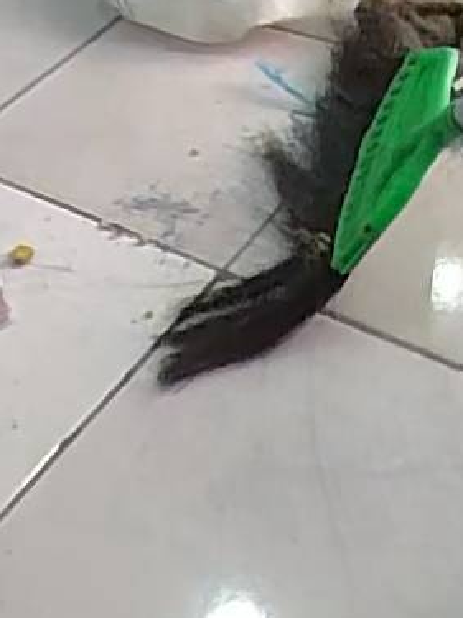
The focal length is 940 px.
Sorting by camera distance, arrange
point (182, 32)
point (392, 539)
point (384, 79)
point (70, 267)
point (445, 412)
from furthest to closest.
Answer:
point (182, 32), point (384, 79), point (70, 267), point (445, 412), point (392, 539)

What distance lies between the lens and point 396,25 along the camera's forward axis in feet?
2.820

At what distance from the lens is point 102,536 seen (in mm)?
538

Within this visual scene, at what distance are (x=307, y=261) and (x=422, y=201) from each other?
118mm

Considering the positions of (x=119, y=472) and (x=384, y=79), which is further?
(x=384, y=79)

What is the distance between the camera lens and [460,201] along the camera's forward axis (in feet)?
2.308

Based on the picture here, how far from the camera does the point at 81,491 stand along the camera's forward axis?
0.560 metres

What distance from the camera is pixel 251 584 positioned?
508 millimetres

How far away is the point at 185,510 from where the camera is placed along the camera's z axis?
0.542 meters

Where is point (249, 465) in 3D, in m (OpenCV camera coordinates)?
(0.011, 0.093, 0.564)

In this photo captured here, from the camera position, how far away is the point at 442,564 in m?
0.512

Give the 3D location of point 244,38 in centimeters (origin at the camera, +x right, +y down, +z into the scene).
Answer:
(1.3, -26.4, 90.4)

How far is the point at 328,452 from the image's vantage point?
1.861 feet

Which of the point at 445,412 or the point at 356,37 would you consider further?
the point at 356,37

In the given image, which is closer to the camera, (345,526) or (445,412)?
(345,526)

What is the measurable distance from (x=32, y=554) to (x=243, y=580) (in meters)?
0.123

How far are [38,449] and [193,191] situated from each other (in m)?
0.258

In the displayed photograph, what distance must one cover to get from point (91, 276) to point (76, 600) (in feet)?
0.834

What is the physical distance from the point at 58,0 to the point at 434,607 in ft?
2.642

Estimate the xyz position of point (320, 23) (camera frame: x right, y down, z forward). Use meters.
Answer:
(0.085, -0.273, 0.885)

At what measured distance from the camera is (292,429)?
580 millimetres

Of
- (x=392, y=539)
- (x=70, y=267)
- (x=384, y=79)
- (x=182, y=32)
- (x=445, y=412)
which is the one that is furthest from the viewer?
(x=182, y=32)

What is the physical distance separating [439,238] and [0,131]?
0.399 meters
